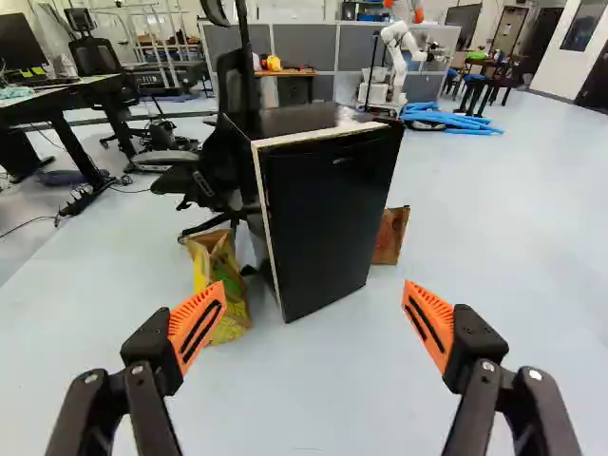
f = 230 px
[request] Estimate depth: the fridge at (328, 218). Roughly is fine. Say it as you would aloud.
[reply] seventy-five centimetres
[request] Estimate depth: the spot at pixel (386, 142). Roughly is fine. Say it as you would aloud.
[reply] sixty-eight centimetres
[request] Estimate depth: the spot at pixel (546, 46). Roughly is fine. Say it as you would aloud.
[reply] five hundred thirty centimetres
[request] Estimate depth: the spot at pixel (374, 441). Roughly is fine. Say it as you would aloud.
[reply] seventy-three centimetres
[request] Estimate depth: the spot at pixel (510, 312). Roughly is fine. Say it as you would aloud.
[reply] one hundred nine centimetres
